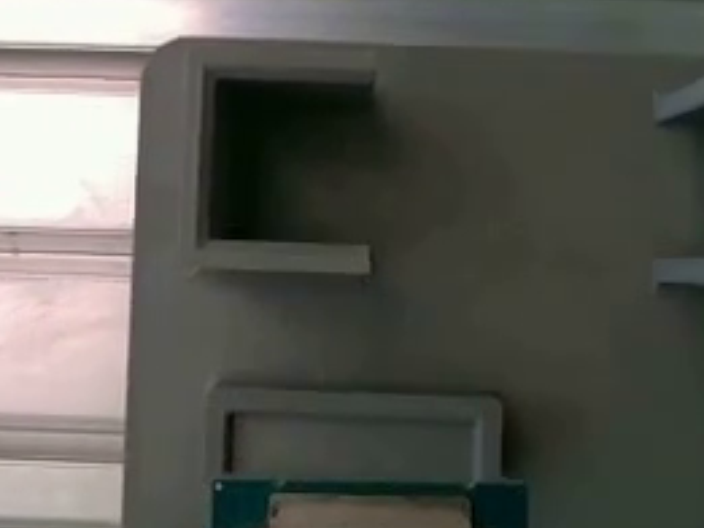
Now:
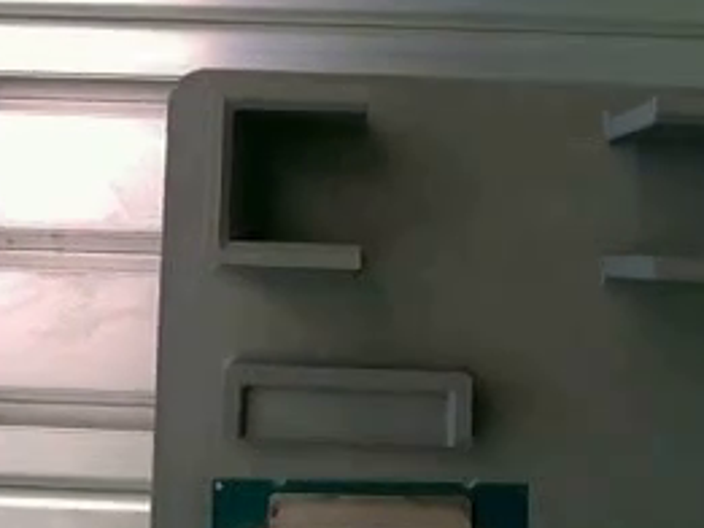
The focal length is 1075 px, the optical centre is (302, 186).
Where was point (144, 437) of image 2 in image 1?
[111, 471]
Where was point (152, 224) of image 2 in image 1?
[122, 221]
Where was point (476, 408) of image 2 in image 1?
[506, 438]
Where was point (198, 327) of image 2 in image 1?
[175, 342]
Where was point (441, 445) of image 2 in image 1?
[463, 483]
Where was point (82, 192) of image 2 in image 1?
[40, 183]
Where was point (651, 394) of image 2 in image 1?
out of view
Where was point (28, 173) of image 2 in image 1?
out of view
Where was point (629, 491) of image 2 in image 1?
out of view
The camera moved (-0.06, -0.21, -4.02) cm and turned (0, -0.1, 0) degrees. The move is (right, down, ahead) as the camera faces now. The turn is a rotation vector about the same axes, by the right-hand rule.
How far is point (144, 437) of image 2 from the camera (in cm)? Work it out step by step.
In image 1: (111, 471)
Lens distortion: small
Without the rotation = (111, 471) rotated by (0, 0.1, 0) degrees = (113, 471)
Shift in y = 471 - 437 = 34 px
Pixels from centre = 471 - 186 = 285 px
Depth = (focal length * move down - pixels from centre * move ahead) / shift = (1075 * (-0.21) - 285 * (-4.02)) / 34 = (-225.75 - (-1145.7)) / 34 = 919.95 / 34 = 27.1 cm
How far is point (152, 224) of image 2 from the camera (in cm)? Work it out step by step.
In image 1: (122, 221)
Lens distortion: small
Without the rotation = (122, 221) rotated by (0, 0.1, 0) degrees = (124, 221)
Shift in x = 124 - 152 = -28 px
Pixels from centre = 124 - 302 = -178 px
Depth = (focal length * move right - pixels from centre * move ahead) / shift = (1075 * (-0.06) - (-178) * (-4.02)) / (-28) = (-64.5 - 715.56) / (-28) = -780.06 / (-28) = 27.9 cm
